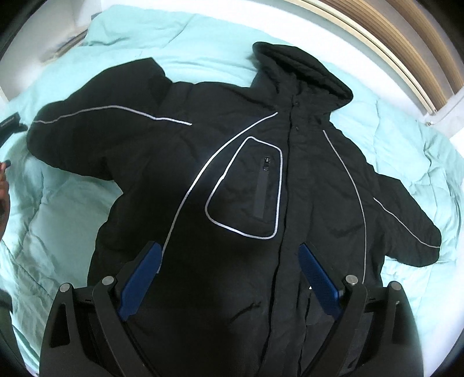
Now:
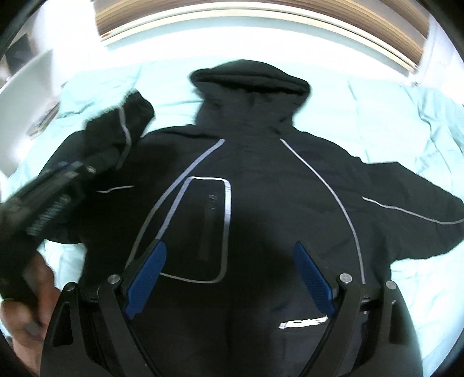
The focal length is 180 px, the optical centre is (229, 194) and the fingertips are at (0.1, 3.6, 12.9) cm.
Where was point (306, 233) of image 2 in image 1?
[334, 211]
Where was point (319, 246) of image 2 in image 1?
[341, 224]
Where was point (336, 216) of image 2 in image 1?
[354, 204]
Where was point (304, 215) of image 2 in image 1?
[334, 197]
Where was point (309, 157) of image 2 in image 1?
[340, 151]
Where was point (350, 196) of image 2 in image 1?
[365, 193]
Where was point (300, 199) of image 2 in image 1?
[333, 183]
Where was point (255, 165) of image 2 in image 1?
[301, 144]
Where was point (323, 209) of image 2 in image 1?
[347, 196]
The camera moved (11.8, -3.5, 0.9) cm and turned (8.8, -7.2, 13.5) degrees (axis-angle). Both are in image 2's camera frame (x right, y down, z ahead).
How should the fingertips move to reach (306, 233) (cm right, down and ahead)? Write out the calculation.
Same point in image 1: (334, 211)
Lens distortion: too large to triangulate
Depth by eye ≈ 24.6 cm
Right of the camera ≈ 11.5 cm
Down from the camera ≈ 5.9 cm
From the fingertips = (right, down, depth) - fingertips = (11.5, 5.9, 24.6) - (0.1, 3.6, 12.9) = (11.4, 2.3, 11.7) cm
Would the fingertips close on that exact spot? no
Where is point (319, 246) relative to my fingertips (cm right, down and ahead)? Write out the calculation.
Same point in image 1: (341, 224)
Lens distortion: too large to triangulate
Depth by eye ≈ 23.4 cm
Right of the camera ≈ 13.3 cm
Down from the camera ≈ 7.8 cm
From the fingertips = (right, down, depth) - fingertips = (13.3, 7.8, 23.4) - (0.1, 3.6, 12.9) = (13.2, 4.2, 10.5) cm
Would the fingertips close on that exact spot? no
